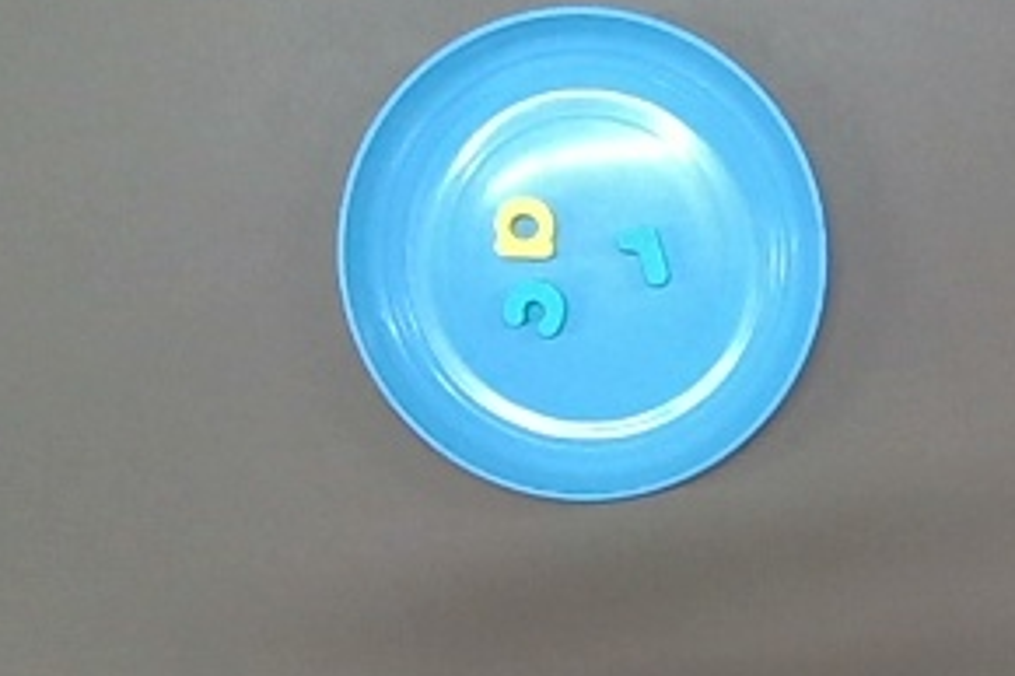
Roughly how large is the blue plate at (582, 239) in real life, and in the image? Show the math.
Actual span ~ 19.8 cm
Edges: (582, 8), (582, 499)
Span in the image = 499 - 8 = 491 px
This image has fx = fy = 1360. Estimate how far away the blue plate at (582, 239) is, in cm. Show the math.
Depth = focal length * actual span / span in the image = 1360 * 19.8 / 491 = 54.8 cm
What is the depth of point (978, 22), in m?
0.559
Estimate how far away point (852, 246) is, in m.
0.574
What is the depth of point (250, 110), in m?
0.556
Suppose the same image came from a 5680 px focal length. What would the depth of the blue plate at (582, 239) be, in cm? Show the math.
Depth = focal length * actual span / span in the image = 5680 * 19.8 / 491 = 229.1 cm
